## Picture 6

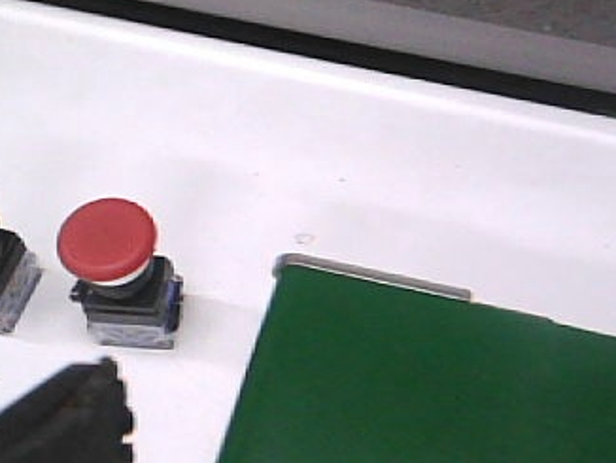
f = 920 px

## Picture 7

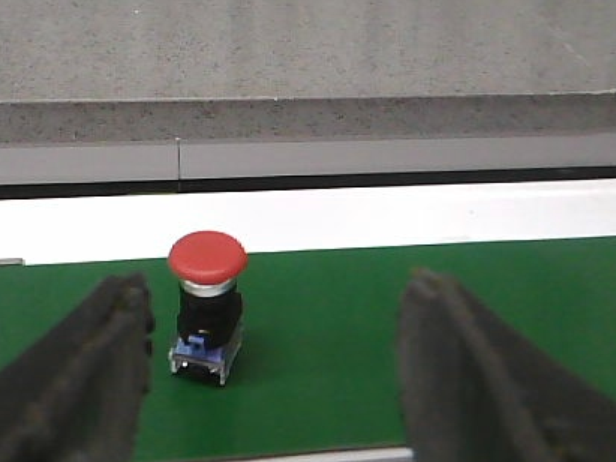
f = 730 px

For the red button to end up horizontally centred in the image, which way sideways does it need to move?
right

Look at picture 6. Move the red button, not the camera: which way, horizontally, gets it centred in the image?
right

